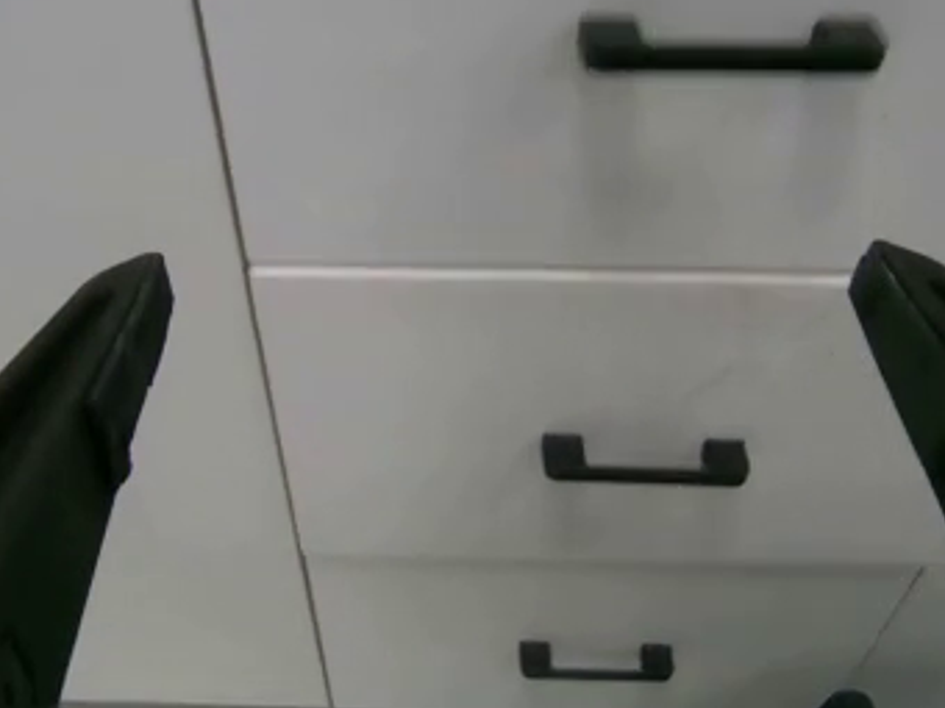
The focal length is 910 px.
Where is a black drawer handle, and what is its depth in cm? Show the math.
Position in the image: (840, 48)
Edge pixels: (579, 43), (885, 46)
Size in pixels = sqrt((885 - 579)^2 + (46 - 43)^2) = 306 px
True size: about 10.4 cm
Distance from the camera = focal length * true size / size in pixels = 910 * 10.4 / 306 = 30.9 cm
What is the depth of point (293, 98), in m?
0.341
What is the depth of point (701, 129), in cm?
34.8
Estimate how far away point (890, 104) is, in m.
0.341
